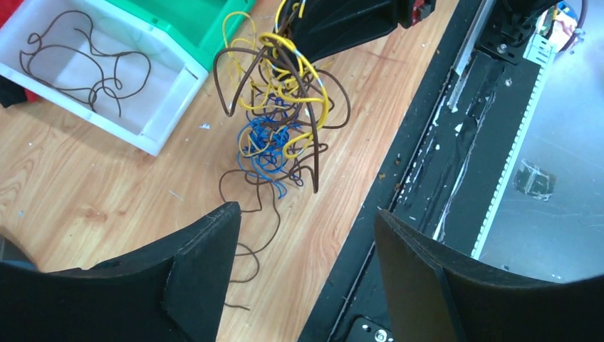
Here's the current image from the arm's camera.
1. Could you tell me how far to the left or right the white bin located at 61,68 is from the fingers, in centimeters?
Left 31 centimeters.
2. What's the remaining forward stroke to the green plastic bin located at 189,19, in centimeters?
~34 centimeters.
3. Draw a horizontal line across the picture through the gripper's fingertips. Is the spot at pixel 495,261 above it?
No.
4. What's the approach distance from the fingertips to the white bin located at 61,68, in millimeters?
~258 millimeters.
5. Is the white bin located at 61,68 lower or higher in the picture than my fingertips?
Higher.
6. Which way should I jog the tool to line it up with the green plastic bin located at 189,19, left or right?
Left.
